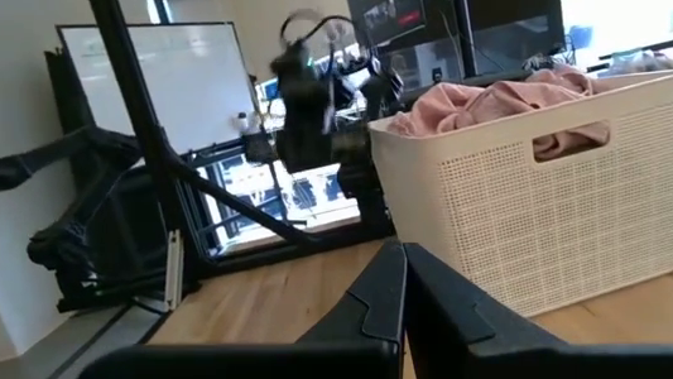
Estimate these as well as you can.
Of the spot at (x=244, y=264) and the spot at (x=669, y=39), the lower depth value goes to the spot at (x=244, y=264).
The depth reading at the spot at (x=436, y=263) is 0.09 meters.
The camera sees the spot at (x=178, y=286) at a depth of 0.76 meters.
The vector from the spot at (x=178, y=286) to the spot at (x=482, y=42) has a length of 3.30 meters.
